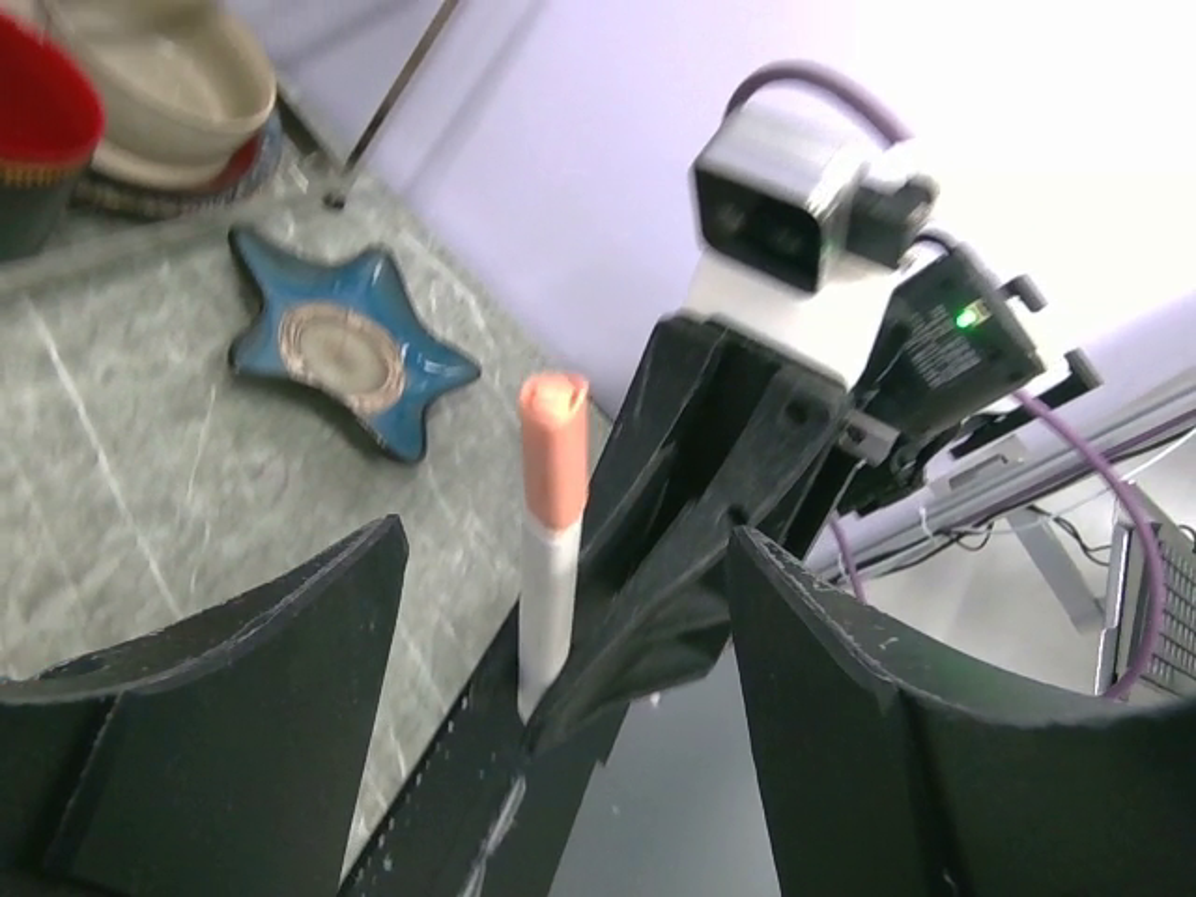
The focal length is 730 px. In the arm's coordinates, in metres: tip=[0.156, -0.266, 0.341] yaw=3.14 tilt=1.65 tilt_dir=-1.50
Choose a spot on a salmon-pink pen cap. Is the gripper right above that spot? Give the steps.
Salmon-pink pen cap: at (554, 415)
Spot straight below the gripper: (566, 540)
Error right in the picture ~ -0.021 m
Error up in the picture ~ 0.002 m
Picture right, in the arm's axes = (cos(yaw), sin(yaw)) = (cos(3.14), sin(3.14)) = (-1.000, 0.002)
Picture up, in the arm's axes = (-sin(yaw), cos(yaw)) = (-0.002, -1.000)
Move = error right * picture right + error up * picture up = -0.021 * (-1.000, 0.002) + 0.002 * (-0.002, -1.000) = (0.021, -0.002) m
Target = tip + move = (0.156, -0.266) + (0.021, -0.002) = (0.177, -0.268) m
Distance to move = sqrt(0.021**2 + (-0.002)**2) = 0.021 m
Lined up (within 0.02 m)? 0.021 >= 0.02, so no
